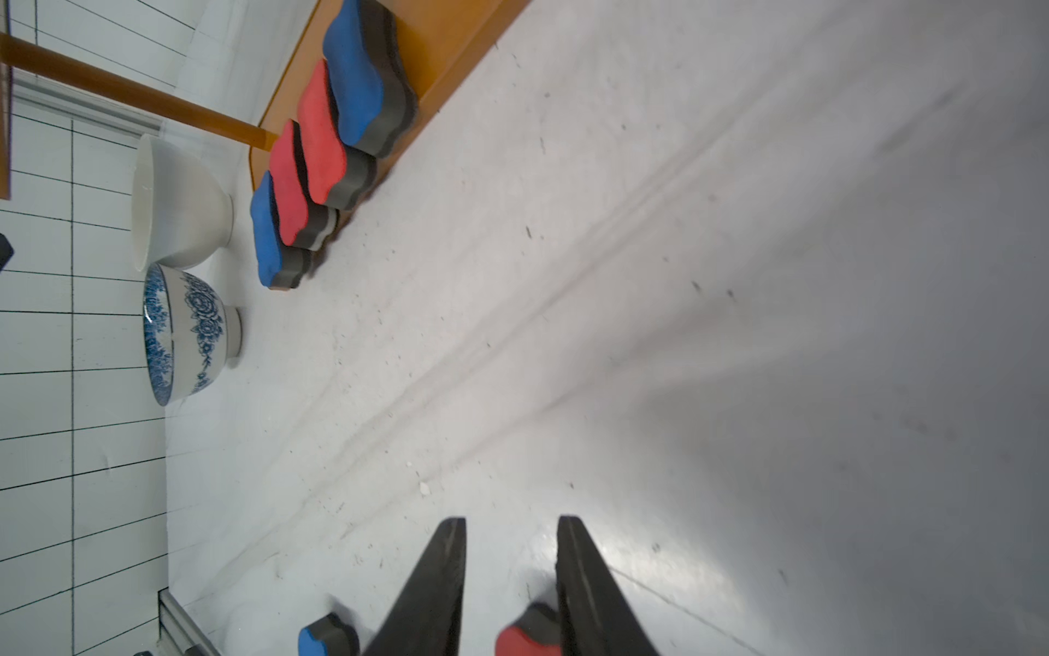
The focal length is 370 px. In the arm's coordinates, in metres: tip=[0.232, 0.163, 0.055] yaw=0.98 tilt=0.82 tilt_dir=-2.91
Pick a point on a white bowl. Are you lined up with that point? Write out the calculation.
White bowl: at (191, 329)
Going straight down, the gripper lands at: (590, 488)
Offset right in the image ≈ -0.338 m
Offset up in the image ≈ 0.059 m
Image right, in the arm's axes = (cos(yaw), sin(yaw)) = (cos(0.98), sin(0.98)) = (0.557, 0.830)
Image up, in the arm's axes = (-sin(yaw), cos(yaw)) = (-0.830, 0.557)
Move = offset right * image right + offset up * image up = -0.338 * (0.557, 0.830) + 0.059 * (-0.830, 0.557) = (-0.237, -0.248) m
New position = tip + move = (0.232, 0.163) + (-0.237, -0.248) = (-0.005, -0.085) m
Length of the move = sqrt((-0.237)^2 + (-0.248)^2) = 0.343 m
Lined up (within 0.02 m)? 0.343 >= 0.02, so no
